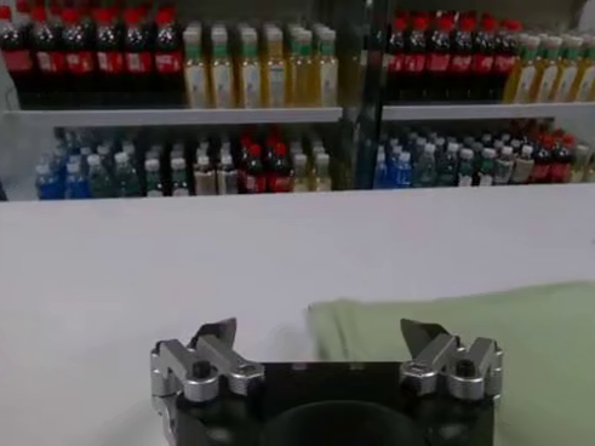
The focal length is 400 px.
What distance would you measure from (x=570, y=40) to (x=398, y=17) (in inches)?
21.83

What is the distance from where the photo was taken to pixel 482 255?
1.268ft

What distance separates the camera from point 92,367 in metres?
0.256

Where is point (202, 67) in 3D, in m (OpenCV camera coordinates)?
(-0.252, -0.414, 1.068)

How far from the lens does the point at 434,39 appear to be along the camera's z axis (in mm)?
1150

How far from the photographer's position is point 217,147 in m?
1.283

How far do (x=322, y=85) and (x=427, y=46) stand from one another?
1.064ft

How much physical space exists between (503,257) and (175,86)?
97.0 cm

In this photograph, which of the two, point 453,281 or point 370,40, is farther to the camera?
point 370,40

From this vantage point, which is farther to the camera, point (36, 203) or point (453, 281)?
point (36, 203)

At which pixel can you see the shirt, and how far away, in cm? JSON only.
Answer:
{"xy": [538, 350], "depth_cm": 28.5}

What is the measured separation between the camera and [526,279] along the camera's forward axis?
357mm

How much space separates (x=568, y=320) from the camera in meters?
0.313

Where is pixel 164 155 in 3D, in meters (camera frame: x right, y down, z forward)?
(-0.415, -0.209, 1.247)

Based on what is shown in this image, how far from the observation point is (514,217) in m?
0.454

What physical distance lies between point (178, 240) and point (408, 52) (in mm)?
1007

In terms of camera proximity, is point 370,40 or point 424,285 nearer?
point 424,285

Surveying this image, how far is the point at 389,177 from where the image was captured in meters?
1.311
